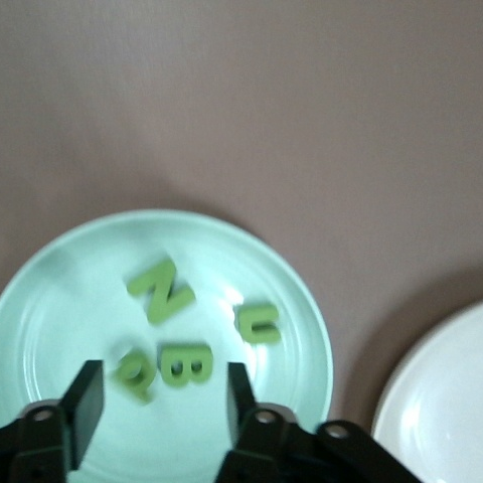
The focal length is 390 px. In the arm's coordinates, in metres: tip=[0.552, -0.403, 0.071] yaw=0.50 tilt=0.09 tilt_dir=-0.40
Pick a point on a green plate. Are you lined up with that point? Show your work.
Green plate: pixel (46, 303)
Spot straight below the gripper: (165, 332)
Offset right in the picture ~ -0.065 m
Offset up in the picture ~ 0.022 m
Picture right, in the arm's axes = (cos(yaw), sin(yaw)) = (cos(0.50), sin(0.50)) = (0.878, 0.479)
Picture up, in the arm's axes = (-sin(yaw), cos(yaw)) = (-0.479, 0.878)
Move = offset right * picture right + offset up * picture up = -0.065 * (0.878, 0.479) + 0.022 * (-0.479, 0.878) = (-0.068, -0.012) m
Goal = tip + move = (0.552, -0.403) + (-0.068, -0.012) = (0.484, -0.415) m
Distance to move = sqrt((-0.068)**2 + (-0.012)**2) = 0.069 m
Lined up (within 0.02 m)? 0.069 >= 0.02, so no
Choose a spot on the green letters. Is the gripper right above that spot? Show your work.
Green letters: pixel (167, 292)
Spot straight below the gripper: (165, 332)
Offset right in the picture ~ 0.001 m
Offset up in the picture ~ 0.025 m
Picture right, in the arm's axes = (cos(yaw), sin(yaw)) = (cos(0.50), sin(0.50)) = (0.878, 0.479)
Picture up, in the arm's axes = (-sin(yaw), cos(yaw)) = (-0.479, 0.878)
Move = offset right * picture right + offset up * picture up = 0.001 * (0.878, 0.479) + 0.025 * (-0.479, 0.878) = (-0.011, 0.022) m
Goal = tip + move = (0.552, -0.403) + (-0.011, 0.022) = (0.541, -0.381) m
Distance to move = sqrt((-0.011)**2 + 0.022**2) = 0.025 m
Lined up (within 0.02 m)? 0.025 >= 0.02, so no
